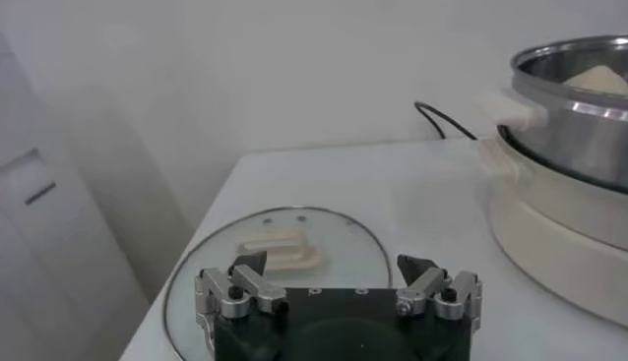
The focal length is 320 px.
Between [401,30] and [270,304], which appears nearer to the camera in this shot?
[270,304]

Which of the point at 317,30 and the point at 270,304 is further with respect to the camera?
the point at 317,30

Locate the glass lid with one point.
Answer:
[280, 245]

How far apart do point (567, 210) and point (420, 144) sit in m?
0.401

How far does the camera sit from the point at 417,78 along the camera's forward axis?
0.642 m

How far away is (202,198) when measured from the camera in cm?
81.8

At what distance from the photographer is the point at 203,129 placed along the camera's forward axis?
72.4 centimetres

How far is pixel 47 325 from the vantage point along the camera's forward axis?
564 mm

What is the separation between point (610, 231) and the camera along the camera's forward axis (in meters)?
0.280

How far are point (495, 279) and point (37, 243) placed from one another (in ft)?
2.342

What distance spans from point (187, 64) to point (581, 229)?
0.680 m

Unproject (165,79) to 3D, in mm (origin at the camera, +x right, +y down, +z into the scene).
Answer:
(-308, -210, 671)

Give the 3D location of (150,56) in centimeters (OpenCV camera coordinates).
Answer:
(-33.1, -25.0, 65.0)

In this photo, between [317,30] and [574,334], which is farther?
[317,30]

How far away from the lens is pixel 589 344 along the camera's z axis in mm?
302

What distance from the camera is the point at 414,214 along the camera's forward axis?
0.494 m

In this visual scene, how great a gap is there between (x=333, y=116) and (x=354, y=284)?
1.320 ft

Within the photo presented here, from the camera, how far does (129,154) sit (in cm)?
76.6
